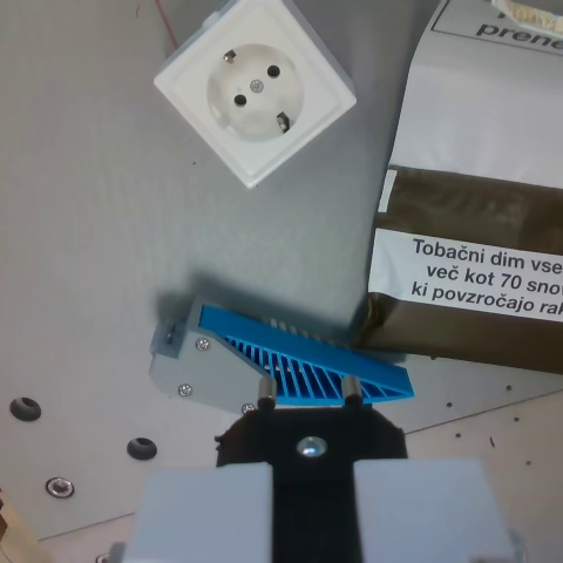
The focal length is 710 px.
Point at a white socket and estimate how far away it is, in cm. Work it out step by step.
Position in the image: (255, 81)
Edges: (205, 21), (305, 144)
Size in pixels = √((305 − 205)² + (144 − 21)²) = 159 px
Physical size ≈ 6.4 cm
Distance = focal length × physical size / size in pixels = 710 × 6.4 / 159 = 28.6 cm
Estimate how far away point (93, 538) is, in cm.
47.7
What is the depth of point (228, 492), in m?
0.104
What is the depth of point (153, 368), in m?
0.365
